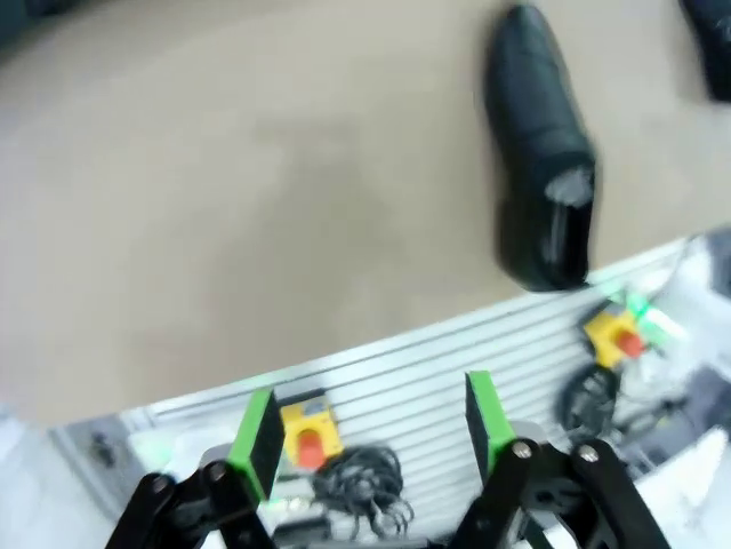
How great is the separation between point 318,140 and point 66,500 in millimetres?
1661

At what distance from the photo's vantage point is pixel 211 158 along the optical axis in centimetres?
32.4

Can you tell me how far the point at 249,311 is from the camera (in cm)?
37.0

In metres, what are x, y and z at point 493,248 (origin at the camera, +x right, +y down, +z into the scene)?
(0.124, -0.032, 0.395)

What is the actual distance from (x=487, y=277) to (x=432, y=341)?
0.620 ft

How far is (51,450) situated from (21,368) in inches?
45.79

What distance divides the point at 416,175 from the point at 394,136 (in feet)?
0.131

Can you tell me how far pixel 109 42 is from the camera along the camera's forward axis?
0.894 feet

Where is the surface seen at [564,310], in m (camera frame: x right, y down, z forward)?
(0.305, 0.046, 0.594)

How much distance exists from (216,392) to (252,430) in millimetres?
465

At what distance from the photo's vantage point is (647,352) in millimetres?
608

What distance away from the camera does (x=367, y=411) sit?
0.585m

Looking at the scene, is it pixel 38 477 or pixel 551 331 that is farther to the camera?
pixel 38 477

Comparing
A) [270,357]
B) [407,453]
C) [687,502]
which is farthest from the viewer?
[687,502]

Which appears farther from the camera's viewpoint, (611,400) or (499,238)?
(611,400)

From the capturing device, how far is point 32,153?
0.285 metres

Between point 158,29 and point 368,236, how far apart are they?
10.61 inches

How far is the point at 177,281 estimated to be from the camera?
1.147 ft

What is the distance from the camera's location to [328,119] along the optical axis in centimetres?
33.3

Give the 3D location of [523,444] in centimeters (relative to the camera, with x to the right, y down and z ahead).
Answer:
(4.0, 4.2, 9.6)

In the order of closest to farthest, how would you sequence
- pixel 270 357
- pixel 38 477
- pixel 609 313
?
pixel 270 357
pixel 609 313
pixel 38 477

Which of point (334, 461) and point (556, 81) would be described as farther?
point (334, 461)

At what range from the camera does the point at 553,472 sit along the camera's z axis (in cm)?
8.8
